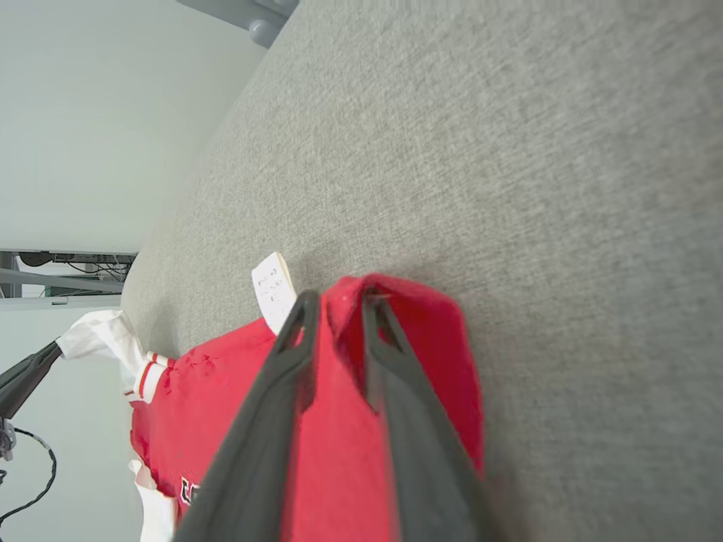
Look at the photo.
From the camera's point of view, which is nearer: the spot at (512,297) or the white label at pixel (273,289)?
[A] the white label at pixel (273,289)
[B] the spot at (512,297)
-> B
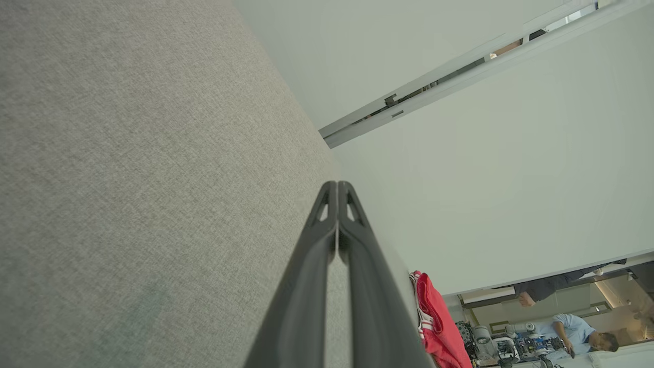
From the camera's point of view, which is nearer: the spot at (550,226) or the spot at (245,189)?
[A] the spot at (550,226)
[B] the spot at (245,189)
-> B
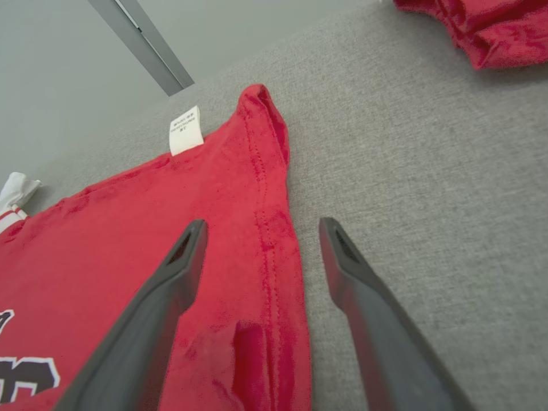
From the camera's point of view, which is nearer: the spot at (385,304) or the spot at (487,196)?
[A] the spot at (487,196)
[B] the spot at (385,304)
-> B
